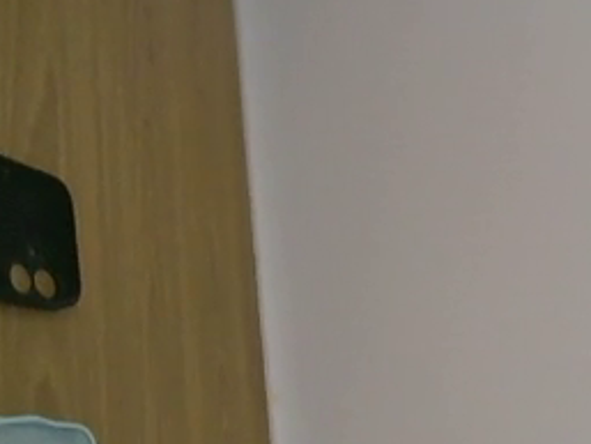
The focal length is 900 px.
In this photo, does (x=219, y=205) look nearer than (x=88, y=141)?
No

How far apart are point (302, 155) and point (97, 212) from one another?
24.0cm

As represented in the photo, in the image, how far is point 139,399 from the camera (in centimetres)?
55.2

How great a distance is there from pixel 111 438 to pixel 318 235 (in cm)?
27.3

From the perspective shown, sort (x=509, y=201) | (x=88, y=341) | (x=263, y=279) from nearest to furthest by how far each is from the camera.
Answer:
(x=88, y=341)
(x=509, y=201)
(x=263, y=279)

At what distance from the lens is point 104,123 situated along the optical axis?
599 millimetres

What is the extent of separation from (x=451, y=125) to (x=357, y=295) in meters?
0.152

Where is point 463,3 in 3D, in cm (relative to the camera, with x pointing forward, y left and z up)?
(73.2, -13.6, 17.4)

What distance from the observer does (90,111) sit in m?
0.591

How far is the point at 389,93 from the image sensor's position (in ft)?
2.433

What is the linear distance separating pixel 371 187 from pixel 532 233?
14.1 cm

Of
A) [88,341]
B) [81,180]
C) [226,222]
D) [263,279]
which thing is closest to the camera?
[88,341]

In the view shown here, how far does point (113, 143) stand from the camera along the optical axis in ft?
1.978

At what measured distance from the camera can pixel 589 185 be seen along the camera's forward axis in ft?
2.074

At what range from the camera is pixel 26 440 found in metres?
0.461

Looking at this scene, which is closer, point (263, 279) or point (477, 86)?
point (477, 86)

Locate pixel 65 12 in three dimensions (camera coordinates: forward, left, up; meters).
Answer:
(0.597, 0.139, 0.127)

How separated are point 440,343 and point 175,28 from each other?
30.8 centimetres

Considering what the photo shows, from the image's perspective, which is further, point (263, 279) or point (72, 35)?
point (263, 279)

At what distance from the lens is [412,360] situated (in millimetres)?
664

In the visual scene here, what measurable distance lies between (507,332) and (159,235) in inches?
9.84

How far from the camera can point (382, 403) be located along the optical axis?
66.6 centimetres

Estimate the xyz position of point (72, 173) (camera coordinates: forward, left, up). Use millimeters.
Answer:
(558, 128, 27)
